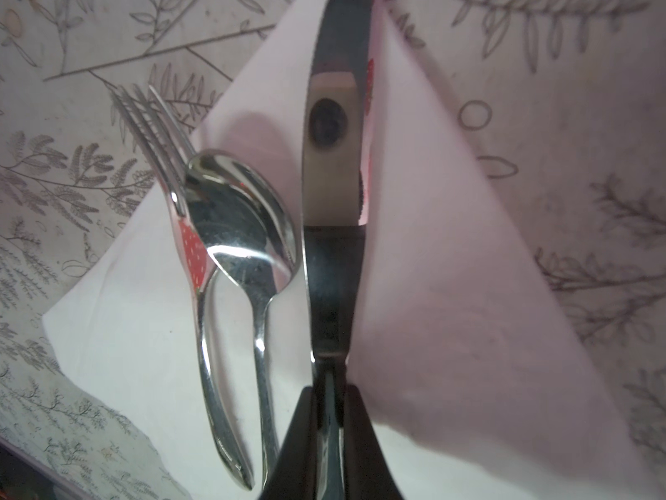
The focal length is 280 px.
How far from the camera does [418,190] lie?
69 millimetres

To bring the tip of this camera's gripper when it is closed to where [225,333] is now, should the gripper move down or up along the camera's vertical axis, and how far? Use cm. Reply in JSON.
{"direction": "up", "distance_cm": 1.9}

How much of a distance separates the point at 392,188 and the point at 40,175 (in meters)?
0.151

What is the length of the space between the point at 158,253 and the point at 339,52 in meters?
0.092

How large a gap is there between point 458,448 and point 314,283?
2.62 inches

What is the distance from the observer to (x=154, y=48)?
0.082m

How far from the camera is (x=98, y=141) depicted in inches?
4.00

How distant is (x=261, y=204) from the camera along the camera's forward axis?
0.074 meters

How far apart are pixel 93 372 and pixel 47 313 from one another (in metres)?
0.040

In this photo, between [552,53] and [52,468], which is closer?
[552,53]

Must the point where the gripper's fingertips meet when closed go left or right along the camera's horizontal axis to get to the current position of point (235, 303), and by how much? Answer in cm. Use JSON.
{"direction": "left", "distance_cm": 3.3}

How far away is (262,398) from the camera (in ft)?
0.359

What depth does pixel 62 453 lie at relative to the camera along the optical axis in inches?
8.81

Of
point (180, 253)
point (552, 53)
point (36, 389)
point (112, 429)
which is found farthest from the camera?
point (36, 389)

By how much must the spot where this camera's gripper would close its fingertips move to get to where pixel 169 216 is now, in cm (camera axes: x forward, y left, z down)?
(0.4, 5.7, -6.0)

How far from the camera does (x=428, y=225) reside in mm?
70

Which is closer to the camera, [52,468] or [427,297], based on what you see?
[427,297]

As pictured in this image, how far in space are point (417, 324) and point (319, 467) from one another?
6.7cm

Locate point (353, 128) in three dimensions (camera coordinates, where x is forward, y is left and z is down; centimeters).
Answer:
(6.7, -0.5, -2.8)

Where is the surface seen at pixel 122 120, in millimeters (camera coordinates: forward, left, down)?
(95, 72, -42)

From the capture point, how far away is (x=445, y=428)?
0.088 meters

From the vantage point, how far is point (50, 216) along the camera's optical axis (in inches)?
4.99

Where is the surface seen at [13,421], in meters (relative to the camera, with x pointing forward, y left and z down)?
(0.240, 0.272, 0.136)

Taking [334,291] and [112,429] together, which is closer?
[334,291]

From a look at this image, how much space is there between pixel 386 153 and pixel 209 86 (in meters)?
0.055

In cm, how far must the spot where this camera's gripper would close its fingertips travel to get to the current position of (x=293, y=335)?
2.4

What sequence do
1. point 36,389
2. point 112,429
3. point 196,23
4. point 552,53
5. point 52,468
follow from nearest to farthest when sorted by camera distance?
point 552,53, point 196,23, point 112,429, point 36,389, point 52,468
